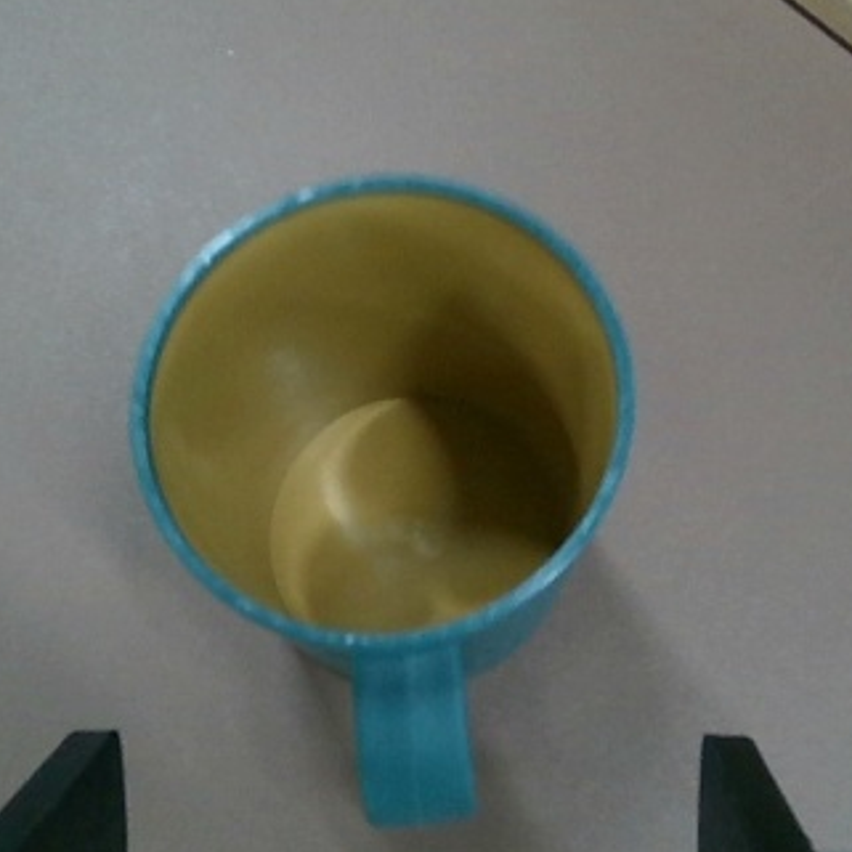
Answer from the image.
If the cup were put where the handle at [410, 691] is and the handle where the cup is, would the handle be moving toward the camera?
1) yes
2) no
2) no
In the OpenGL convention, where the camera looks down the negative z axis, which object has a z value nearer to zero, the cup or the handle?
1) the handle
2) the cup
1) the handle
